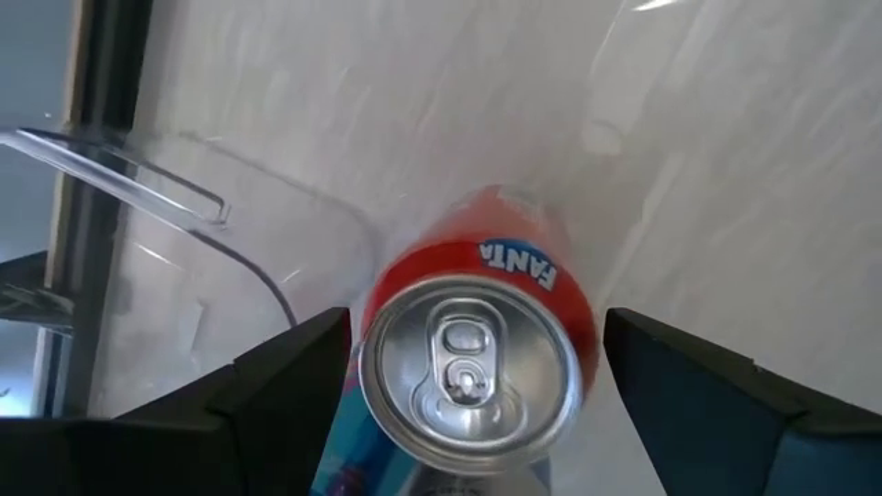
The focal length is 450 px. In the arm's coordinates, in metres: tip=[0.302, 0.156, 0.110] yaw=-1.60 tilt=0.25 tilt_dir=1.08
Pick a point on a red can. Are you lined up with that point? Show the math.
Red can: at (474, 365)
Spot straight below the gripper: (485, 329)
Gap right in the picture: about -0.001 m
Gap up in the picture: about -0.002 m
Picture right, in the arm's axes = (cos(yaw), sin(yaw)) = (cos(-1.60), sin(-1.60)) = (-0.029, -1.000)
Picture up, in the arm's axes = (-sin(yaw), cos(yaw)) = (1.000, -0.029)
Move = gap right * picture right + gap up * picture up = -0.001 * (-0.029, -1.000) + (-0.002) * (1.000, -0.029) = (-0.002, 0.001) m
Target = tip + move = (0.302, 0.156) + (-0.002, 0.001) = (0.300, 0.157) m
Length of the move = sqrt((-0.002)^2 + 0.001^2) = 0.002 m
Lined up (within 0.02 m)? 0.002 < 0.02, so yes
